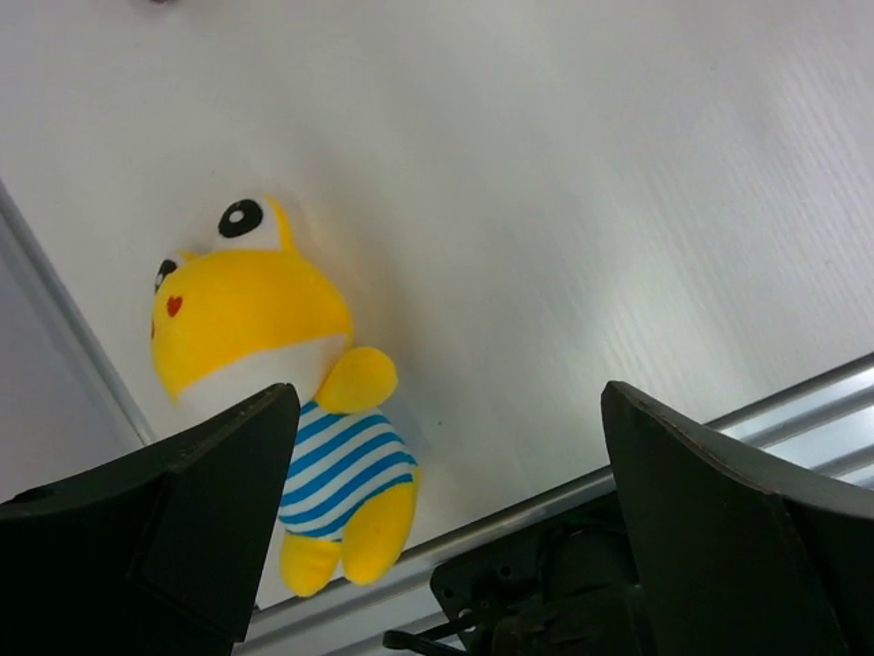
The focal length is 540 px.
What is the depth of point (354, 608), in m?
0.355
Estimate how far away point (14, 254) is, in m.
0.381
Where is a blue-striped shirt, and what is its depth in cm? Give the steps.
Position in the image: (350, 457)
Endpoints: (335, 540), (364, 413)
Size in pixels = √((364 − 335)² + (540 − 413)²) = 130 px
Real size ≈ 6.5 cm
Distance from the camera = focal length × real size ÷ size in pixels = 540 × 6.5 ÷ 130 = 27.0 cm
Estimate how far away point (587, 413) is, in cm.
30.3
